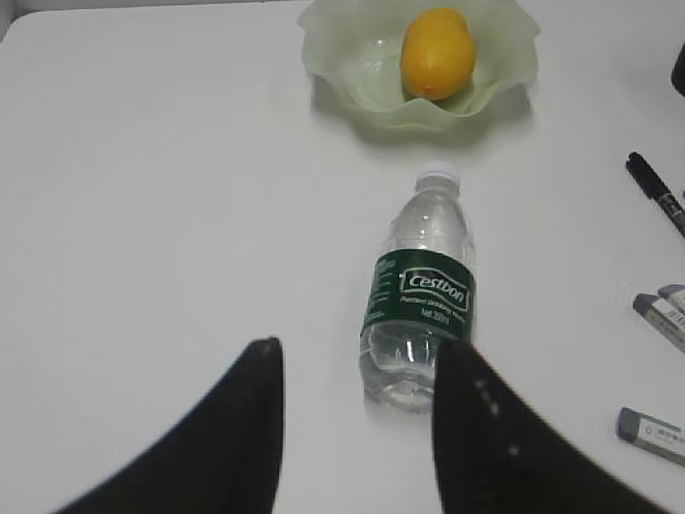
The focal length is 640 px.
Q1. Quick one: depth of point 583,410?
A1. 15.0 inches

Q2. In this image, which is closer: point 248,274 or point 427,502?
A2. Point 427,502

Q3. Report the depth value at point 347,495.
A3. 13.9 inches

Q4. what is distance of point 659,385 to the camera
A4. 15.4 inches

